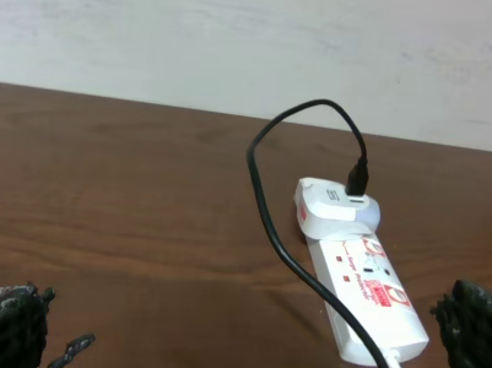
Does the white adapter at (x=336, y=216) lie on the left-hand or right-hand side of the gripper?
right

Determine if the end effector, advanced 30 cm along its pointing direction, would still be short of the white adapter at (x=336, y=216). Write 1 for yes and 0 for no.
0

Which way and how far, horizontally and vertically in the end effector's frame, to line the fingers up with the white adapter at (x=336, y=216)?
right by 8.4 cm, down by 10.2 cm

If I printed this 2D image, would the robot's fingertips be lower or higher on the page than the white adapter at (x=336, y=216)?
lower

